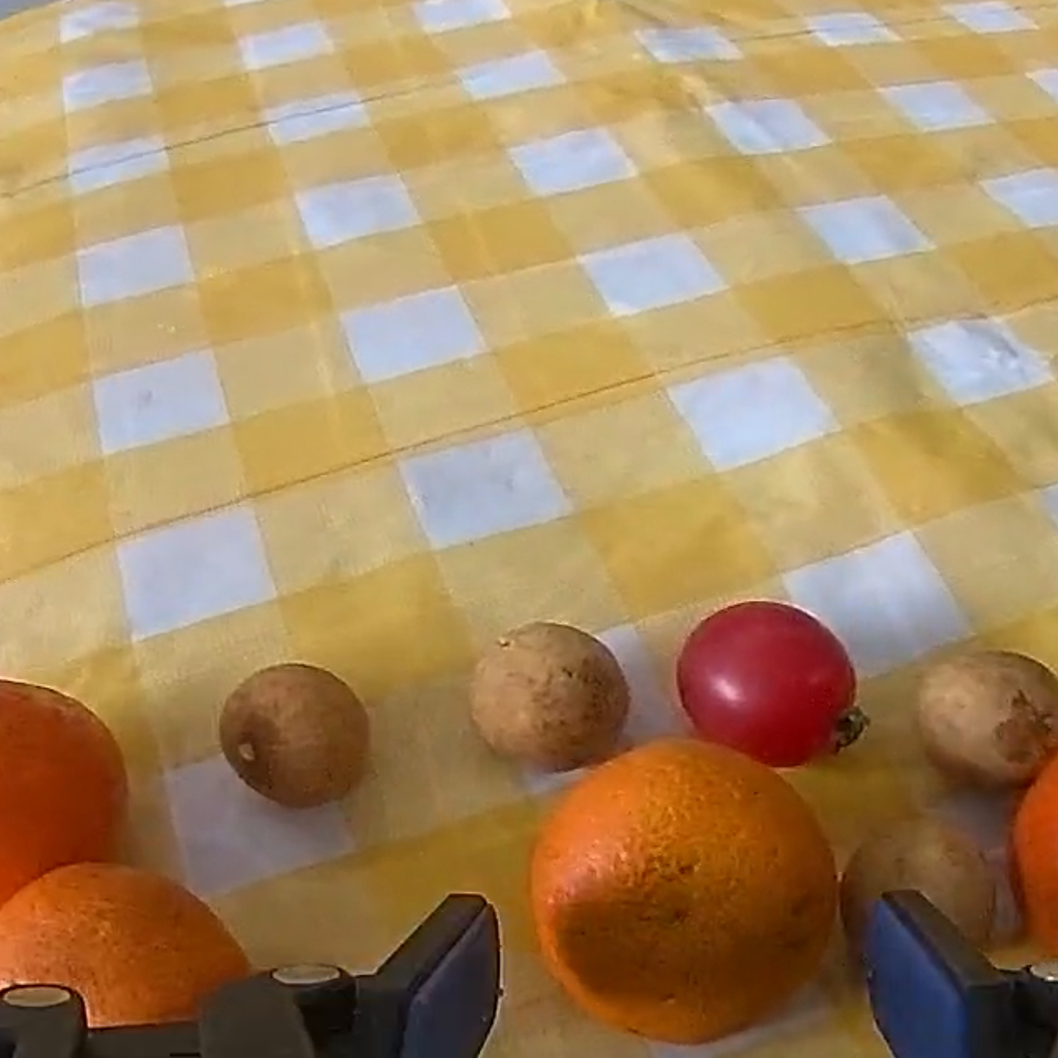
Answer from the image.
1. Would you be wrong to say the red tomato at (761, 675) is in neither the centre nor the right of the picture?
Yes.
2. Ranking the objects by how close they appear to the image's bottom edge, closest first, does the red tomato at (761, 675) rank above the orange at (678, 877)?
No.
